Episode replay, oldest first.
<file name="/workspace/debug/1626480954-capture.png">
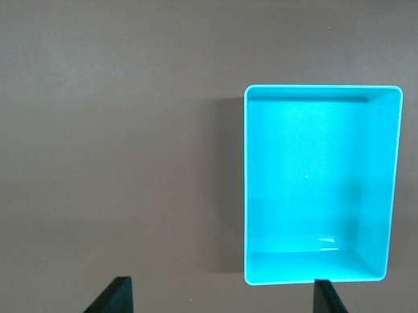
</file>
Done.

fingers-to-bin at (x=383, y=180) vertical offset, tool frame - up 0.7 centimeters
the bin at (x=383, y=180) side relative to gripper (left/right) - right
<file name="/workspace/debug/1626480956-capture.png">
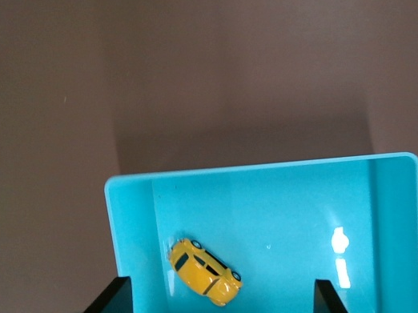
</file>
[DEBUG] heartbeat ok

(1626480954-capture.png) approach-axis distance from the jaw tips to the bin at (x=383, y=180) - 35.3 centimeters
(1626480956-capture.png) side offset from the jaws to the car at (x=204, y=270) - left 4.0 centimeters
